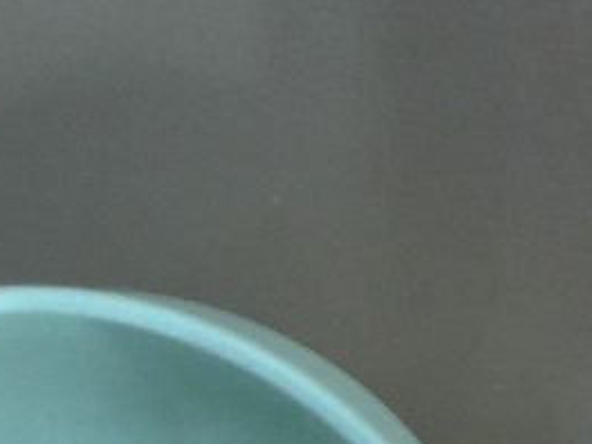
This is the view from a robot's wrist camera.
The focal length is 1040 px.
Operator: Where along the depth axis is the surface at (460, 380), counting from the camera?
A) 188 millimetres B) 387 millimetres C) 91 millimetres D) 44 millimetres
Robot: A)
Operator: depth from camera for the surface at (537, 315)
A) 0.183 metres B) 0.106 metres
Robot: A)
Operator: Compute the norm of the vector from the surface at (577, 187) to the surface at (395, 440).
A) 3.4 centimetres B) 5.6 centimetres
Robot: B)
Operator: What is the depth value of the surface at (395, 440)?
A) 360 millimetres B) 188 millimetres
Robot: B)
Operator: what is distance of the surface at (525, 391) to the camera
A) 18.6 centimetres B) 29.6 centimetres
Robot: A)
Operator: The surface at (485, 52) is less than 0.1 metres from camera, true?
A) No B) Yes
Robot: A)
